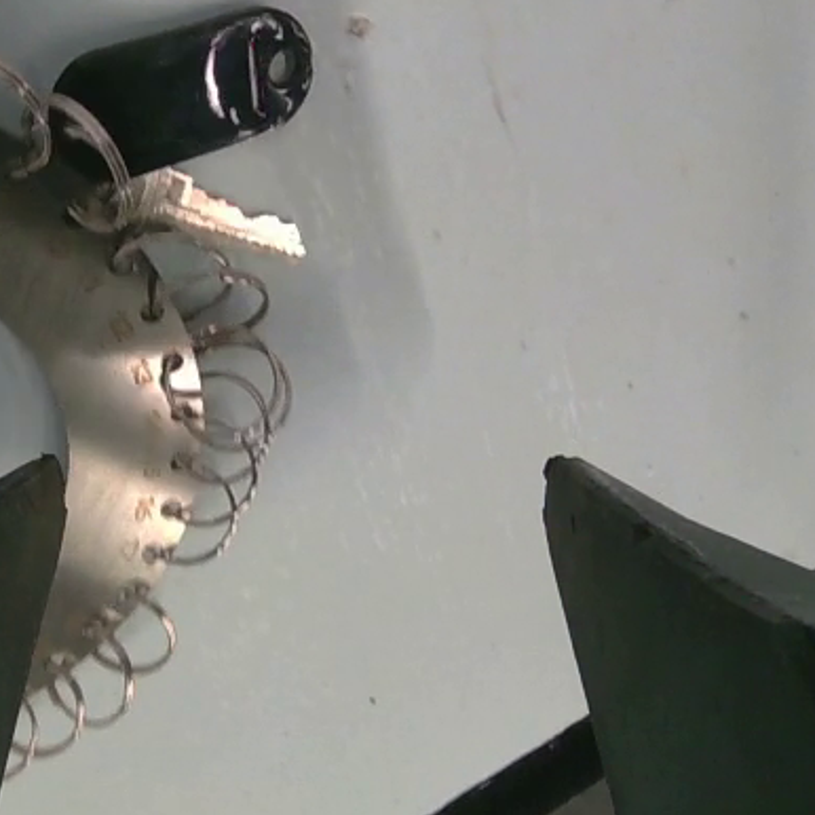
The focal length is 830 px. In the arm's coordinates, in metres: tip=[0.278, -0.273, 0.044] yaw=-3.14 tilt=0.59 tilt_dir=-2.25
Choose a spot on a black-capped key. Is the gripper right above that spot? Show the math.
Black-capped key: pixel (188, 85)
Spot straight below the gripper: (235, 398)
Gap right in the picture ≈ -0.009 m
Gap up in the picture ≈ 0.066 m
Picture right, in the arm's axes = (cos(yaw), sin(yaw)) = (cos(-3.14), sin(-3.14)) = (-1.000, -0.002)
Picture up, in the arm's axes = (-sin(yaw), cos(yaw)) = (0.002, -1.000)
Move = gap right × picture right + gap up × picture up = -0.009 × (-1.000, -0.002) + 0.066 × (0.002, -1.000) = (0.009, -0.066) m
Goal = tip + move = (0.278, -0.273) + (0.009, -0.066) = (0.287, -0.339) m
Distance to move = √(0.009² + (-0.066)²) = 0.067 m
Lined up (within 0.02 m)? 0.067 ≥ 0.02, so no
